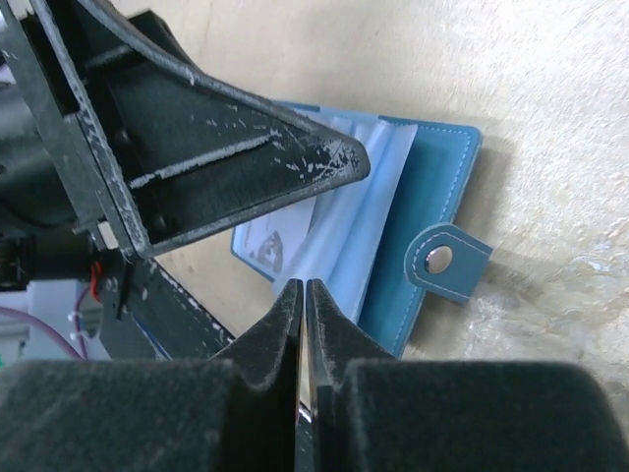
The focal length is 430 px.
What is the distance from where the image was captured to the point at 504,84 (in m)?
0.164

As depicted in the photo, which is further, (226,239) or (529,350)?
(226,239)

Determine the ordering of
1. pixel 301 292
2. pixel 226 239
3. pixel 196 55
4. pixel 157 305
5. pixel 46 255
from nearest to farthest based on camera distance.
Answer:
pixel 301 292 → pixel 226 239 → pixel 196 55 → pixel 157 305 → pixel 46 255

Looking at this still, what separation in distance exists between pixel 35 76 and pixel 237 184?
6.9cm

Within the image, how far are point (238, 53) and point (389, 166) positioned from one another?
167mm

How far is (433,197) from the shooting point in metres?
0.174

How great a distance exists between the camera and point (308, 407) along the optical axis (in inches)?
9.44

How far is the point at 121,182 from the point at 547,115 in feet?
0.481

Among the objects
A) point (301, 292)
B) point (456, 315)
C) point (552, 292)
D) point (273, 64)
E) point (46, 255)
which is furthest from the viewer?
point (46, 255)

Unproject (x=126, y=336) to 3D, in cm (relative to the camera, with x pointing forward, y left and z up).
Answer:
(41.2, 18.4, -9.9)

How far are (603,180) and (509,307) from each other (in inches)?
2.14

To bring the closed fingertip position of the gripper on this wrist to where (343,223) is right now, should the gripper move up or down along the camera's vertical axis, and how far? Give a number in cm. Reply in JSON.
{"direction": "up", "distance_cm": 2.3}

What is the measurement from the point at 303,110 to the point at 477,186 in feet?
0.336

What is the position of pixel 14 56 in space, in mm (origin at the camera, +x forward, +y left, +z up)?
(129, 92, 55)

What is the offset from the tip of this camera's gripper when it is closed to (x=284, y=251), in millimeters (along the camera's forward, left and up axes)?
(90, 13, 9)

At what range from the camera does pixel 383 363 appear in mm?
34

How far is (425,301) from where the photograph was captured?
18.8 centimetres

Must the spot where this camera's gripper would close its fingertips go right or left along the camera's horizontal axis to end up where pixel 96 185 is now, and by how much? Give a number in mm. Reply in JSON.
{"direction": "left", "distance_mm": 63}

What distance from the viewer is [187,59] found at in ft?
0.641

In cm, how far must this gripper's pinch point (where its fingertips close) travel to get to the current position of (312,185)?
3.5

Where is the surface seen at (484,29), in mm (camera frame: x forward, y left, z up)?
(170, -67, 81)

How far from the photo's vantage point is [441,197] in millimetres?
171

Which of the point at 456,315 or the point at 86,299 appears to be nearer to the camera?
the point at 456,315

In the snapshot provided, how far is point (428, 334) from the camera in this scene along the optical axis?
18.7 centimetres

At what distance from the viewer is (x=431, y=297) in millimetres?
185

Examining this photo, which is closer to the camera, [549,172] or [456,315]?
[549,172]

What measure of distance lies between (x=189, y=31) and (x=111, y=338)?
0.308 m
